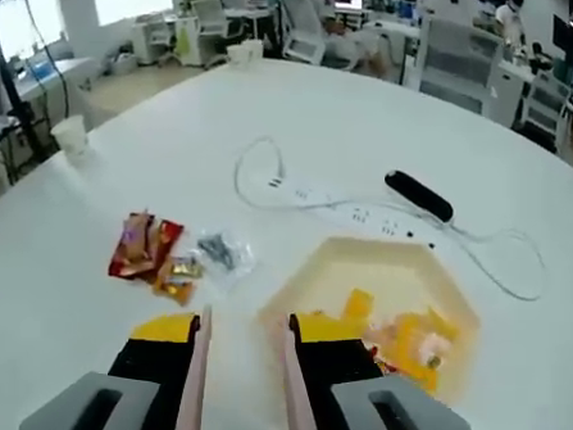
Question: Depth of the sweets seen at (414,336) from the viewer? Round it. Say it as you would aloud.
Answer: Twenty-two centimetres

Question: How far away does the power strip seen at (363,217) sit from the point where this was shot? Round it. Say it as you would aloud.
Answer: Thirty-five centimetres

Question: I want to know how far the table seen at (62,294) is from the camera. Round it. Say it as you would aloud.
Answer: Twenty-four centimetres

